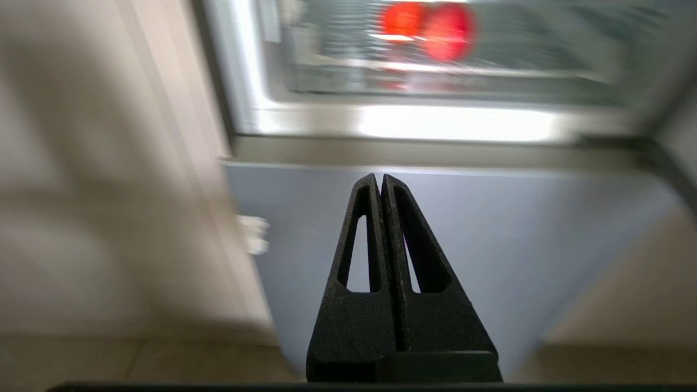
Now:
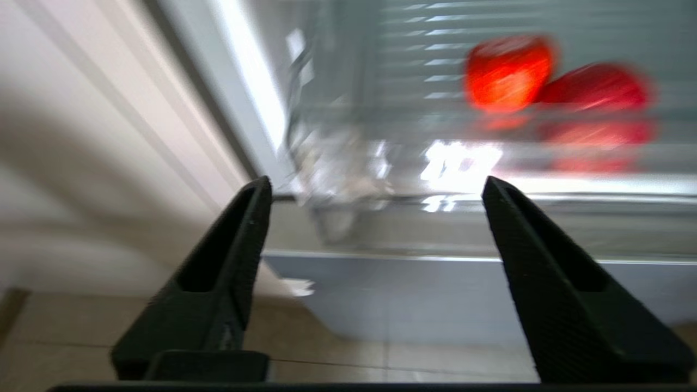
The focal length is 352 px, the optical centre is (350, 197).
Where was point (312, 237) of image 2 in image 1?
[273, 158]
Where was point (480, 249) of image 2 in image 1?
[401, 163]
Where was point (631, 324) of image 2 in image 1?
on the gripper
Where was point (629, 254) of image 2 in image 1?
[508, 167]
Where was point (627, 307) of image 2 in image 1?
on the gripper
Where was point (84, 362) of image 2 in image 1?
out of view
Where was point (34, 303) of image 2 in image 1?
out of view
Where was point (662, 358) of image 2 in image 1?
on the gripper
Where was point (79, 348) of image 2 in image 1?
out of view
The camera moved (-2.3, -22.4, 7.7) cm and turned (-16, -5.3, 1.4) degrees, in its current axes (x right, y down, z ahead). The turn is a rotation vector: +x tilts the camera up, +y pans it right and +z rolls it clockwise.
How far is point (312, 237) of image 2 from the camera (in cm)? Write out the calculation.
In image 1: (273, 158)
Lens distortion: small
With the camera's turn undone = (273, 158) rotated by (16, 5.3, -1.4) degrees = (300, 56)
Disparity in y = 56 − 237 = -181 px
Pixels from centre = 56 − 197 = -141 px
Depth = (focal length × move down − pixels from centre × move ahead) ÷ disparity = (352 × (-22.4) − (-141) × 7.7) ÷ (-181) = (-7884.8 − (-1085.7)) ÷ (-181) = -6799.1 ÷ (-181) = 37.6 cm
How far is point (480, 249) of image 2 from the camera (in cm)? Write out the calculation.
In image 1: (401, 163)
Lens distortion: small
With the camera's turn undone = (401, 163) rotated by (16, 5.3, -1.4) degrees = (438, 55)
Disparity in y = 55 − 249 = -194 px
Pixels from centre = 55 − 197 = -142 px
Depth = (focal length × move down − pixels from centre × move ahead) ÷ disparity = (352 × (-22.4) − (-142) × 7.7) ÷ (-194) = (-7884.8 − (-1093.4)) ÷ (-194) = -6791.4 ÷ (-194) = 35.0 cm
